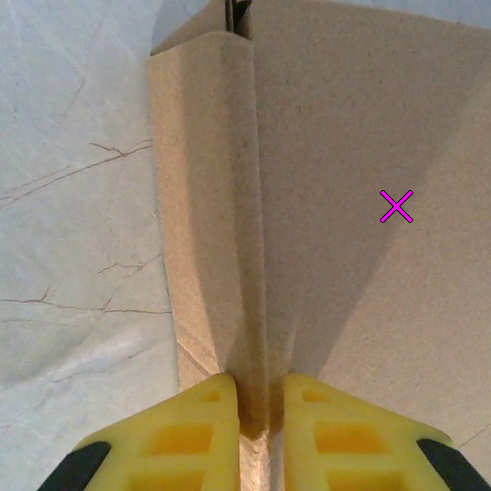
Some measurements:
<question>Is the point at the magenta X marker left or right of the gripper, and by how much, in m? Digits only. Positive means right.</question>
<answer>0.035</answer>
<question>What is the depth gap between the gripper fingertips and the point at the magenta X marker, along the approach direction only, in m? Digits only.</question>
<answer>0.029</answer>
